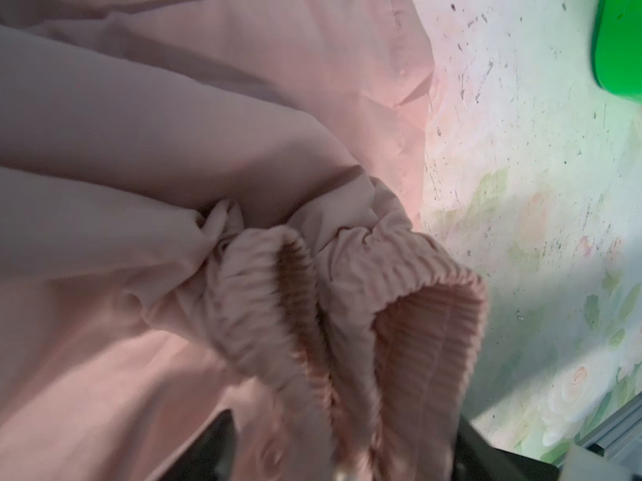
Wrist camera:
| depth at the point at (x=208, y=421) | 0.14 m. |
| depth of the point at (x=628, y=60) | 0.21 m. |
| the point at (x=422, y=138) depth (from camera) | 0.18 m. |
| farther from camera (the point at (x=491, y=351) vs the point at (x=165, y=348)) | The point at (x=491, y=351). |
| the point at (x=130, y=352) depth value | 0.13 m. |
